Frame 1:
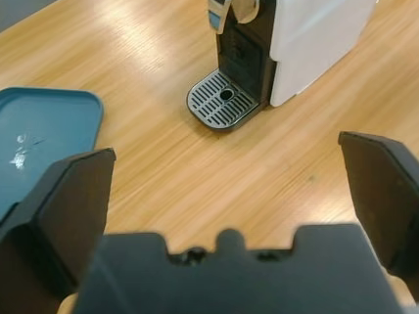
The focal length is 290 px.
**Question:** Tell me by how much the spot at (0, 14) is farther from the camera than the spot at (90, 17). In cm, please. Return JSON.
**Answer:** {"estimate_cm": 116.2}

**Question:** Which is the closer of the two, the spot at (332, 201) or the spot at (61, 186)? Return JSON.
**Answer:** {"estimate": "spot at (61, 186)"}

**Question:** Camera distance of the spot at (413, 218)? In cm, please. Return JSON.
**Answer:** {"estimate_cm": 7.1}

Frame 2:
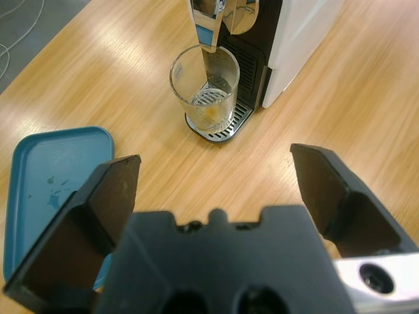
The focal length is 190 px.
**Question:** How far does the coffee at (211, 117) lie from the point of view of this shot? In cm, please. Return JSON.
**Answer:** {"estimate_cm": 22.5}

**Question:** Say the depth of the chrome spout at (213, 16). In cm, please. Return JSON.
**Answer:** {"estimate_cm": 14.5}

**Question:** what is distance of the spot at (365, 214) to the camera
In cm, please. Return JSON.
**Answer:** {"estimate_cm": 6.9}

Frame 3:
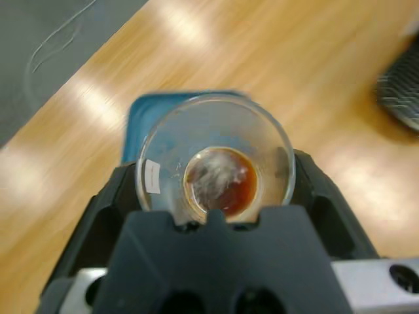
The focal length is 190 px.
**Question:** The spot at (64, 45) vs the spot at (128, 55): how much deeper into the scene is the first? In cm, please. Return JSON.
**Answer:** {"estimate_cm": 110.2}

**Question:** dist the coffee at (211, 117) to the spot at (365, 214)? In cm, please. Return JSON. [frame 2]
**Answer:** {"estimate_cm": 18.2}

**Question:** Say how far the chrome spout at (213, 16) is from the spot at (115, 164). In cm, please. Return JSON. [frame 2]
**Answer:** {"estimate_cm": 13.2}

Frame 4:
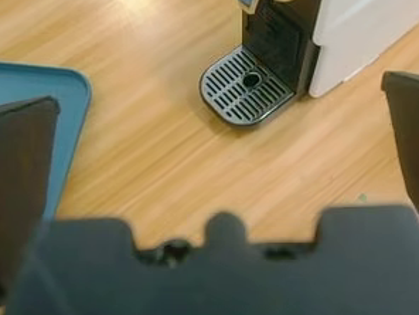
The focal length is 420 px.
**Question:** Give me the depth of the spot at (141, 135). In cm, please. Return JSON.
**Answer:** {"estimate_cm": 44.3}

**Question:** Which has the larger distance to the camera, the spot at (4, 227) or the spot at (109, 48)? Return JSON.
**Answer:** {"estimate": "spot at (109, 48)"}

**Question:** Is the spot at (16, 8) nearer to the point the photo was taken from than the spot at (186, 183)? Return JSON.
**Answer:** {"estimate": false}

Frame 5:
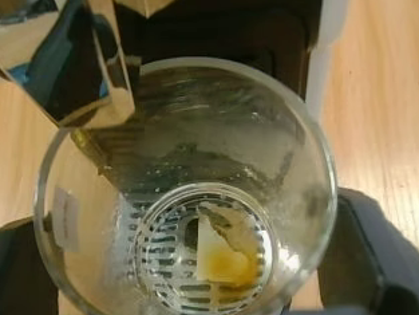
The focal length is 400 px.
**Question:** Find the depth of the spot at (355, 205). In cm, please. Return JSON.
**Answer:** {"estimate_cm": 10.2}

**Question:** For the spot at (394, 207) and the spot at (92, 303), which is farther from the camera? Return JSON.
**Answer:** {"estimate": "spot at (394, 207)"}

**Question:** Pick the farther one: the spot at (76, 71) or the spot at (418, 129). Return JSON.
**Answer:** {"estimate": "spot at (418, 129)"}

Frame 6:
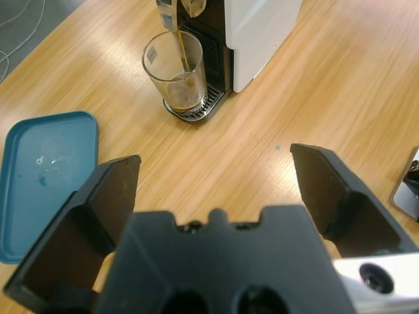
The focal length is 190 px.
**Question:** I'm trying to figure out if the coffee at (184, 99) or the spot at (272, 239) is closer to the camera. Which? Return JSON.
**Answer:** {"estimate": "spot at (272, 239)"}

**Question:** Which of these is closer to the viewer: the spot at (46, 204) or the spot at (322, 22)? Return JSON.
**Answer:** {"estimate": "spot at (46, 204)"}

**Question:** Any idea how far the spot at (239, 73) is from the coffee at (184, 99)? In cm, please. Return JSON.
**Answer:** {"estimate_cm": 9.1}

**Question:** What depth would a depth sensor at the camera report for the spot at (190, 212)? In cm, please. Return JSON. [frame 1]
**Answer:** {"estimate_cm": 36.0}

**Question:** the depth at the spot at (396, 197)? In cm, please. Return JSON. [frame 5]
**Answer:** {"estimate_cm": 20.3}

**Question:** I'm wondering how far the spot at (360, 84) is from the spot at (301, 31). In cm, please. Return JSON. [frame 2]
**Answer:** {"estimate_cm": 18.2}

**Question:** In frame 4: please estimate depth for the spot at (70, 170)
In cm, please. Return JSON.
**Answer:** {"estimate_cm": 43.2}

